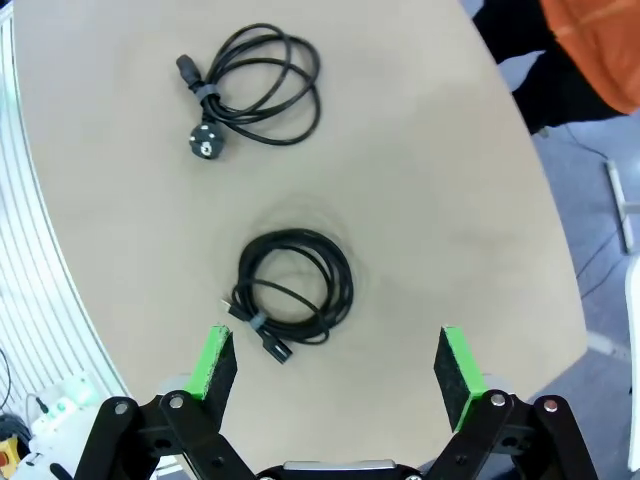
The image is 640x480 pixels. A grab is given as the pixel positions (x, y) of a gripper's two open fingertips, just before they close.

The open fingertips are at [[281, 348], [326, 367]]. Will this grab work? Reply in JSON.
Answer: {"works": false, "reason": "finger_hits_object"}

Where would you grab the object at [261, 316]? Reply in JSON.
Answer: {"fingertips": [[285, 276], [287, 303]]}

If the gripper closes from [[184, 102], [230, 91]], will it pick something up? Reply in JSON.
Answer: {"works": true}

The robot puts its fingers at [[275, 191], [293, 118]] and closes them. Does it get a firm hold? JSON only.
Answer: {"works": false, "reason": "finger_hits_object"}

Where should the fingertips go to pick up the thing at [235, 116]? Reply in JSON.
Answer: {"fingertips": [[251, 98], [266, 131]]}

